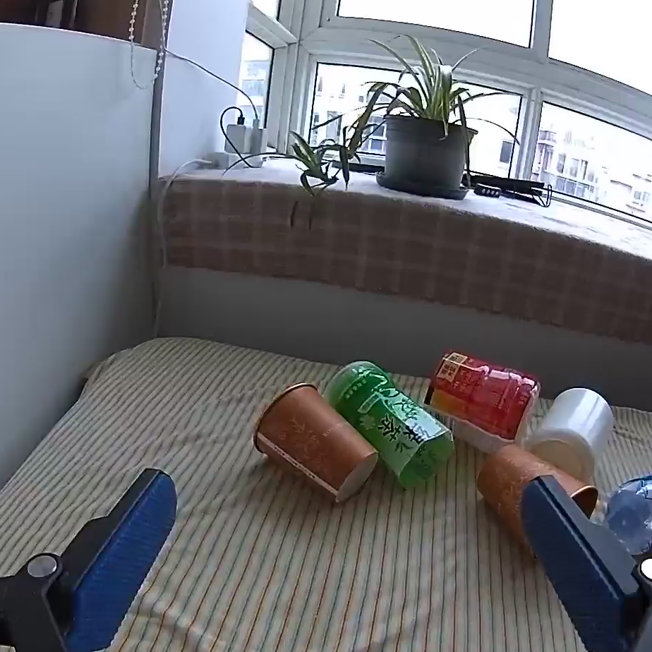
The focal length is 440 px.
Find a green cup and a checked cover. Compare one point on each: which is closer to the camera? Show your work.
Green cup: pixel (392, 428), depth ≈ 34.5 cm
Checked cover: pixel (413, 255), depth ≈ 55.1 cm
Comparison: 34.5 < 55.1
Closer: green cup
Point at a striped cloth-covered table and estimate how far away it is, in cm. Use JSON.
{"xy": [272, 601], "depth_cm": 24.7}
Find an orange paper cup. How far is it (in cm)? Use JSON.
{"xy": [315, 446], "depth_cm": 31.6}
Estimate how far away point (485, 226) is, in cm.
52.0
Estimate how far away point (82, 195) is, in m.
0.412
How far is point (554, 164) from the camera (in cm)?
112.4
